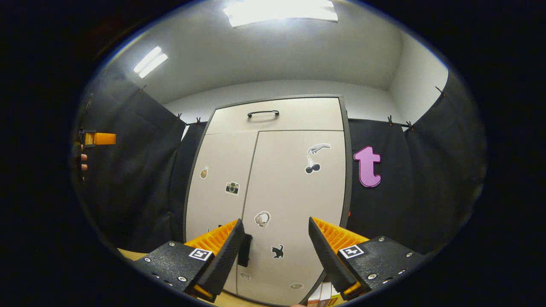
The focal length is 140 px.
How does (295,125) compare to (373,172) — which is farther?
(373,172)

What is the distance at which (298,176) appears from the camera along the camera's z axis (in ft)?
0.976

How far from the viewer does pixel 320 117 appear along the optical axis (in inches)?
13.53

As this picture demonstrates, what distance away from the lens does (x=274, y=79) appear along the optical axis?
5.947 ft

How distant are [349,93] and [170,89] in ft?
10.117

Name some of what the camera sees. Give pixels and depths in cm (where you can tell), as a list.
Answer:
- beige shoe cabinet (273, 179): 31.4 cm
- black handle (245, 251)
- small box (325, 294)

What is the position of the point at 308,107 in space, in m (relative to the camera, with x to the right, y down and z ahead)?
(0.103, -0.168, 0.373)

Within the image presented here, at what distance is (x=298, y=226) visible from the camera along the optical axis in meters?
0.254

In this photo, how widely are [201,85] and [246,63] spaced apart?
3.156ft

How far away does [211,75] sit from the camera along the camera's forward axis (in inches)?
63.57

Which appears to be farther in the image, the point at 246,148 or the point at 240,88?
the point at 240,88

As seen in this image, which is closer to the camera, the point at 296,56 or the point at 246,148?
the point at 246,148

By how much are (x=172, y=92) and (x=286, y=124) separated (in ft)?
9.360

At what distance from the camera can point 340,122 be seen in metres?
0.317

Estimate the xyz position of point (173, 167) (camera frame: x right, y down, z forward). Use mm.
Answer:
(-802, 95, 866)

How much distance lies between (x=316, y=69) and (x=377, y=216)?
78.65 inches

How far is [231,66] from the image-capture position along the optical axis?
58.51 inches

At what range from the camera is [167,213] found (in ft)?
2.233
